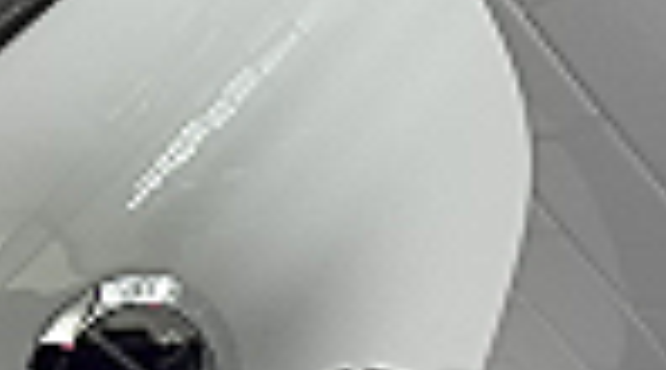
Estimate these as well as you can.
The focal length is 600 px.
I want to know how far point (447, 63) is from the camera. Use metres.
0.254 metres.
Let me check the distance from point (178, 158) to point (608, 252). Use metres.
0.337 metres.
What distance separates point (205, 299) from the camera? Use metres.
0.180 metres.
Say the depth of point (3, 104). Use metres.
0.159 metres.
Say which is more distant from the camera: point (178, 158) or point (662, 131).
Point (662, 131).
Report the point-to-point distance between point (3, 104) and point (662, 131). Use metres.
0.324 metres.
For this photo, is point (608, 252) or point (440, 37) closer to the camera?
Point (440, 37).
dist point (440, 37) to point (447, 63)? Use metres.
0.012 metres.
